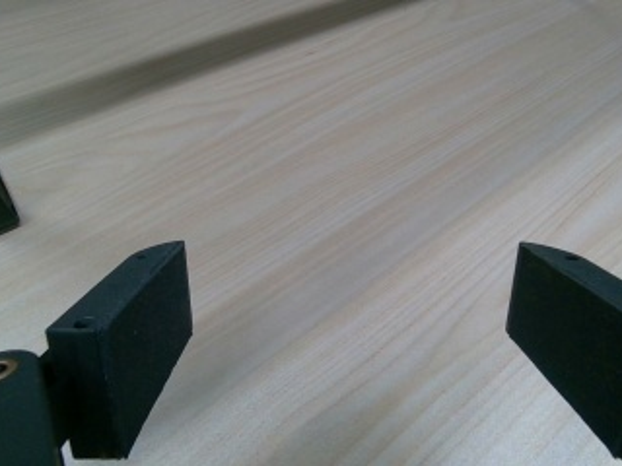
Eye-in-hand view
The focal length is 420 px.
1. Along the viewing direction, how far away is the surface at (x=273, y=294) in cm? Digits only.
15.4
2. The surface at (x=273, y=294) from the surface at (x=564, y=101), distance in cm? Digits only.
20.4
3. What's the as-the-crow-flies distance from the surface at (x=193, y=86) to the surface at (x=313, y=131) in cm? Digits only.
7.9
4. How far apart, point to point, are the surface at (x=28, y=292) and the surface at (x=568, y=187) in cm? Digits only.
22.9
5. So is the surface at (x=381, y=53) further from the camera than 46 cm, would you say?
Nope
